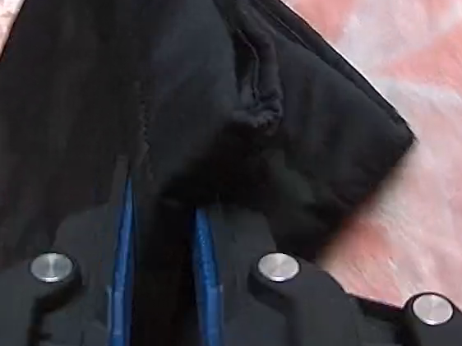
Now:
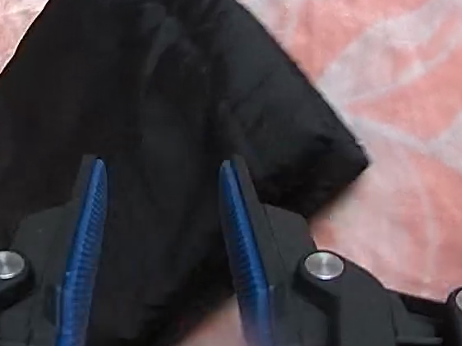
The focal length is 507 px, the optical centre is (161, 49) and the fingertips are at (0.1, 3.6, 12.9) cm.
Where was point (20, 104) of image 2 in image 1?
[13, 114]
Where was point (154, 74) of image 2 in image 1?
[143, 61]
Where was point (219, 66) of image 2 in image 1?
[213, 44]
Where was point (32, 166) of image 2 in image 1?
[33, 181]
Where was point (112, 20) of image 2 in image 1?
[90, 8]
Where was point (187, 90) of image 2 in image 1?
[181, 78]
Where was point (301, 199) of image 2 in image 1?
[336, 195]
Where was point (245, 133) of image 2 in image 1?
[254, 120]
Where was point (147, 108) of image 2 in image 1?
[140, 104]
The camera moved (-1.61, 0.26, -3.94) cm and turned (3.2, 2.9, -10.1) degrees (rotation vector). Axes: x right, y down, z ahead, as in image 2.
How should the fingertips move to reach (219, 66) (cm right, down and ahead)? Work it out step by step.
Same point in image 1: (213, 44)
Lens distortion: small
Corrected for the turn = (213, 44) rotated by (-3.2, -2.9, 10.1) degrees = (185, 79)
Disparity in x = 185 - 219 = -34 px
Pixels from centre = 185 - 161 = 24 px
Depth = (focal length * move right - pixels from centre * move ahead) / disparity = (507 * (-1.61) - 24 * (-3.94)) / (-34) = (-816.27 - (-94.56)) / (-34) = -721.71 / (-34) = 21.2 cm
Right of the camera = (x - centre x) * depth / focal length = (219 - 161) * 21.2 / 507 = 2.4 cm
Down from the camera = (y - centre y) * depth / focal length = (66 - 49) * 21.2 / 507 = 0.7 cm
From the fingertips = (right, down, depth) - fingertips = (2.4, 0.7, 21.2) - (0.1, 3.6, 12.9) = (2.3, -2.9, 8.3) cm
If I closed now, would that point be between the fingertips? no
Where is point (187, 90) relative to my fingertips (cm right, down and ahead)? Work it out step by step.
Same point in image 1: (181, 78)
Lens distortion: small
Corrected for the turn = (181, 78) rotated by (-3.2, -2.9, 10.1) degrees = (148, 107)
Disparity in x = 148 - 187 = -39 px
Pixels from centre = 148 - 161 = -13 px
Depth = (focal length * move right - pixels from centre * move ahead) / disparity = (507 * (-1.61) - (-13) * (-3.94)) / (-39) = (-816.27 - 51.22) / (-39) = -867.49 / (-39) = 22.2 cm
Right of the camera = (x - centre x) * depth / focal length = (187 - 161) * 22.2 / 507 = 1.1 cm
Down from the camera = (y - centre y) * depth / focal length = (90 - 49) * 22.2 / 507 = 1.8 cm
From the fingertips = (right, down, depth) - fingertips = (1.1, 1.8, 22.2) - (0.1, 3.6, 12.9) = (1.0, -1.8, 9.3) cm
If I closed now, would that point be between the fingertips? no
